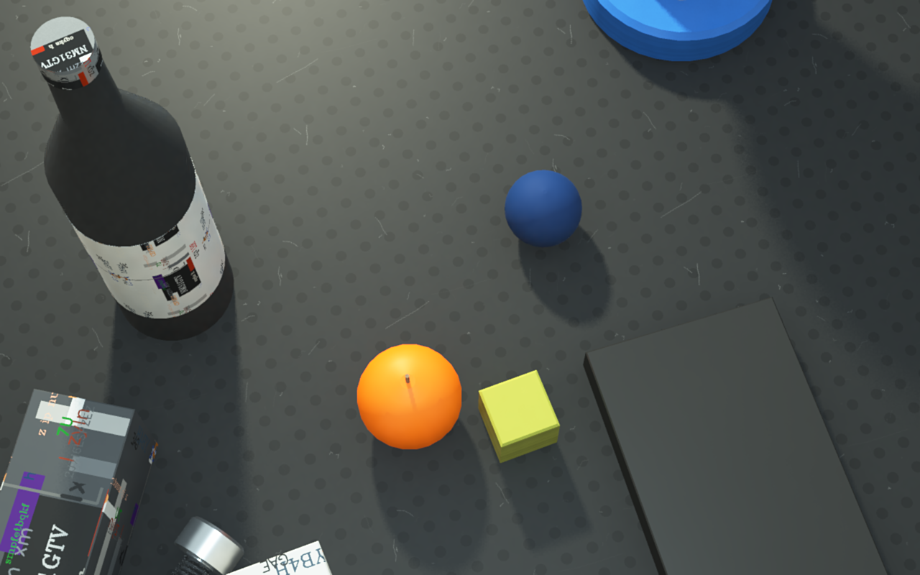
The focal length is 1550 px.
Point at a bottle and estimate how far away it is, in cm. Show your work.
Position in the image: (131, 191)
Endpoints: (64, 211), (184, 143)
Span in pixels = √((184 - 64)² + (211 - 143)²) = 138 px
True span ≈ 7.4 cm
Distance from the camera = focal length · true span / span in pixels = 1550 · 7.4 / 138 = 83.1 cm
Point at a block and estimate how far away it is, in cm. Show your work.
Position in the image: (518, 416)
Endpoints: (505, 380), (531, 450)
Span in pixels = √((531 - 505)² + (450 - 380)²) = 75 px
True span ≈ 4.7 cm
Distance from the camera = focal length · true span / span in pixels = 1550 · 4.7 / 75 = 97.1 cm
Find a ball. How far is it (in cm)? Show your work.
Position in the image: (543, 208)
Endpoints: (504, 208), (581, 208)
Span in pixels = 581 - 504 = 77 px
True span ≈ 4.9 cm
Distance from the camera = focal length · true span / span in pixels = 1550 · 4.9 / 77 = 98.6 cm
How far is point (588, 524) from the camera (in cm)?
94.8
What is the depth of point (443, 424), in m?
0.930
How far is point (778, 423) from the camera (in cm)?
94.5
